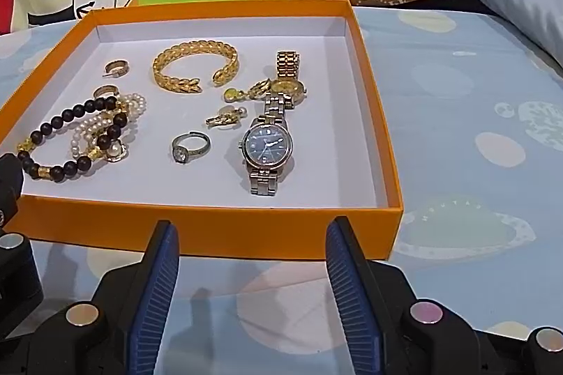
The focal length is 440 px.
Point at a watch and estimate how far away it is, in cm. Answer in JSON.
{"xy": [266, 146], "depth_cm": 20.7}
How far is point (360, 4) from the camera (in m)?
0.386
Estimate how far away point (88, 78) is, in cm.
30.0
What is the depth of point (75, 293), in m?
0.160
